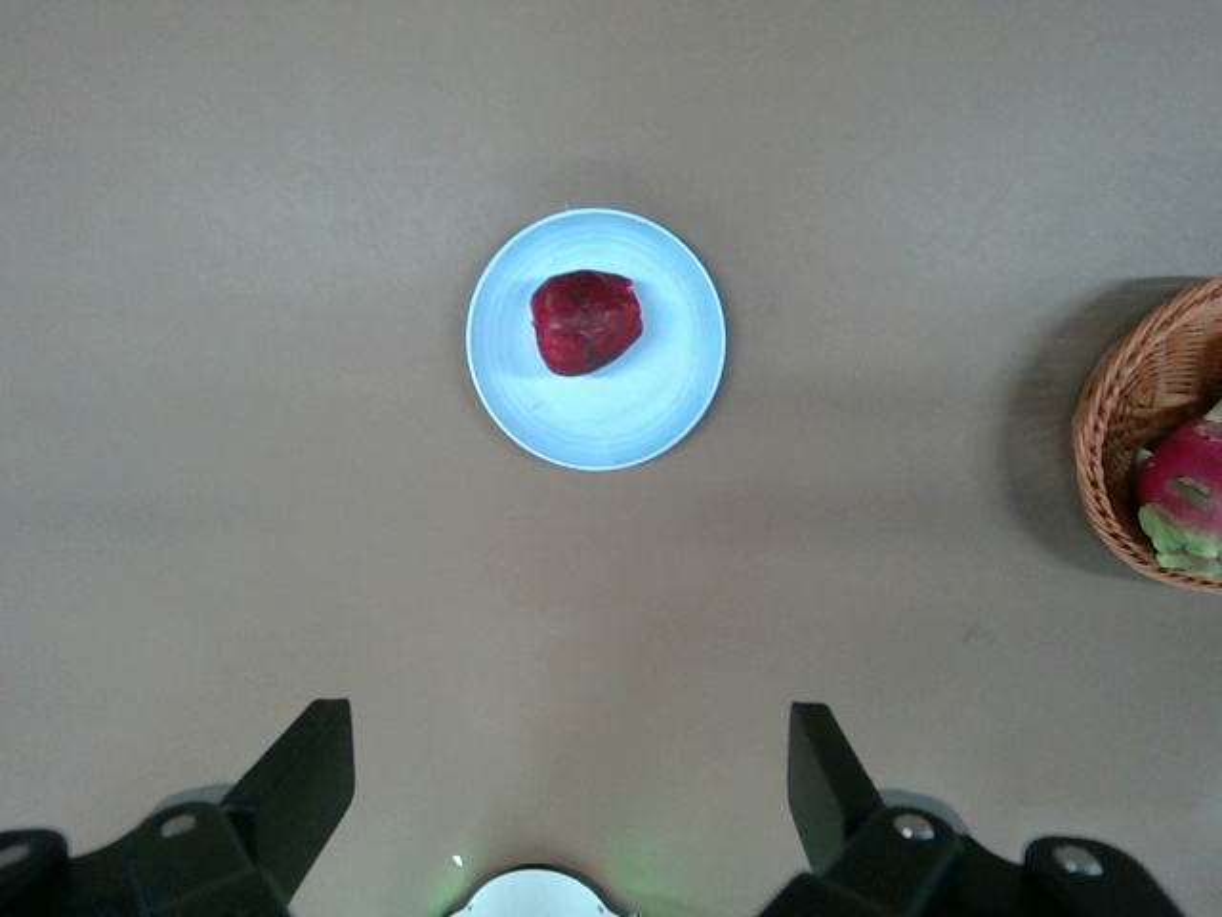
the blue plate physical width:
20.0 cm.
